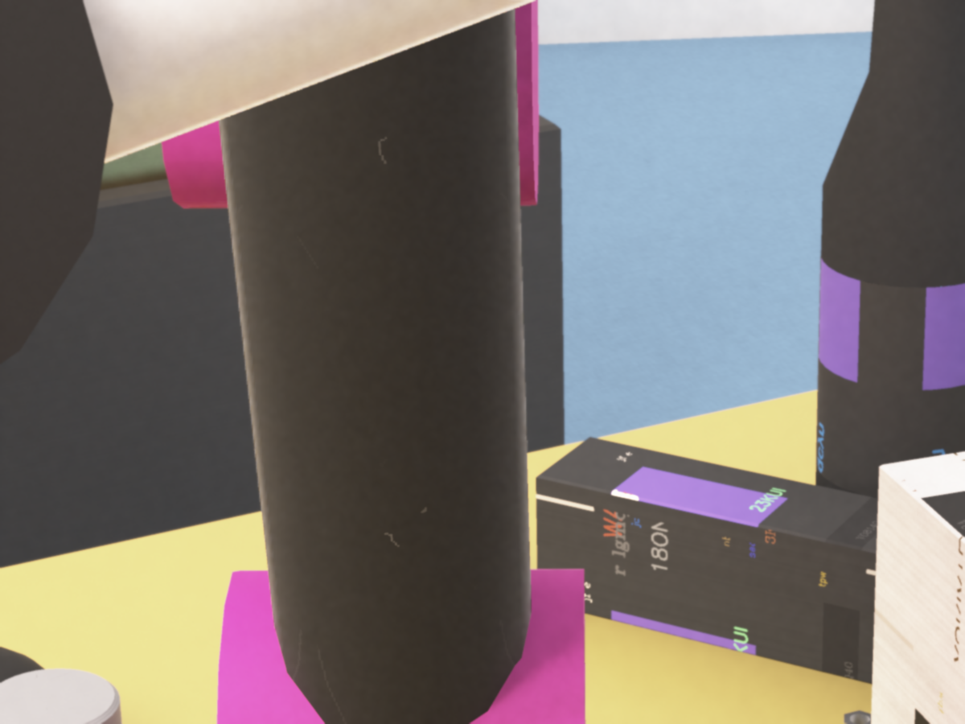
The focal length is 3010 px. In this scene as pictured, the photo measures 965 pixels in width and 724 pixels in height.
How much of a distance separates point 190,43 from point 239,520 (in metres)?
0.75

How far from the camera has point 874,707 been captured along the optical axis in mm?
904

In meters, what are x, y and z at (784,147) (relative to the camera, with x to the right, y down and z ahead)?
(0.386, -0.274, 3.854)

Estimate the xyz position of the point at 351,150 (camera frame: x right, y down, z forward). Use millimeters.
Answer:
(-21, -34, 489)

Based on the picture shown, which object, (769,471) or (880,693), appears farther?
(769,471)

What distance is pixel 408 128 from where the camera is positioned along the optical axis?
488mm

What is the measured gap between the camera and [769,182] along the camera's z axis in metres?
3.73

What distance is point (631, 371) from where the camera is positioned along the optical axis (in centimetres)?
317.6

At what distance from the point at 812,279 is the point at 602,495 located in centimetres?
245.5

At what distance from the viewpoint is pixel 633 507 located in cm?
98.2

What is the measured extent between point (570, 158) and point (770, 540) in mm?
2888

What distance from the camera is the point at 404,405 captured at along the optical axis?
0.53 metres

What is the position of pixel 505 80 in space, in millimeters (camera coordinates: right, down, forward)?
(4, -47, 500)

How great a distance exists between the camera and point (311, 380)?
0.53 m

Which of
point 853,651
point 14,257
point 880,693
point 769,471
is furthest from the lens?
point 769,471

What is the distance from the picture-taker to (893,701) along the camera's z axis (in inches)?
35.03

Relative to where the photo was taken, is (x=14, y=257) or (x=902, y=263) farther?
(x=902, y=263)

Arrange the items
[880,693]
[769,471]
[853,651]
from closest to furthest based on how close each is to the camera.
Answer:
[880,693]
[853,651]
[769,471]

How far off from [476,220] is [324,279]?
28 millimetres

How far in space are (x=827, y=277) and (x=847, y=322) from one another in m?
0.02

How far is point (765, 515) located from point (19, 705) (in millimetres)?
279

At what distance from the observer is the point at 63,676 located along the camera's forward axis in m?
0.81

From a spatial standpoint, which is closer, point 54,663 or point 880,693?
point 880,693
